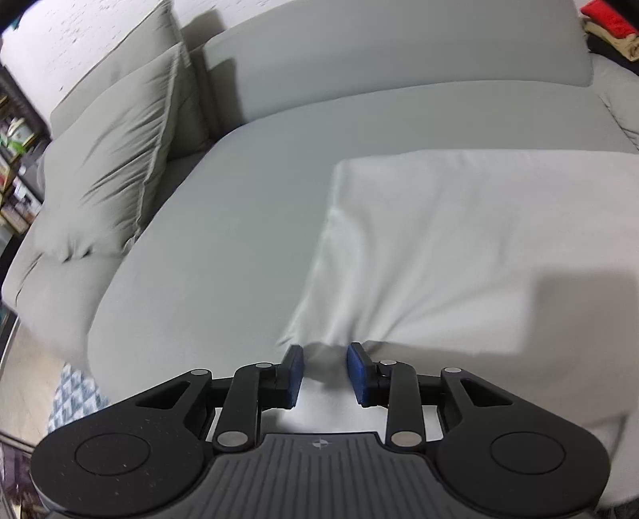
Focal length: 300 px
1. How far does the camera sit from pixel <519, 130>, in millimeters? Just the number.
272
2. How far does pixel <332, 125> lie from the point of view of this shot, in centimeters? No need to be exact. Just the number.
42
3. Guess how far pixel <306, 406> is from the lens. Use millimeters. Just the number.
162
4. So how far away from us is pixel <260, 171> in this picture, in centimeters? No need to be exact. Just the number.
41
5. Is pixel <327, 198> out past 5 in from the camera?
yes
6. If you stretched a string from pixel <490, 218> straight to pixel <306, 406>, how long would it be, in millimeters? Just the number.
199
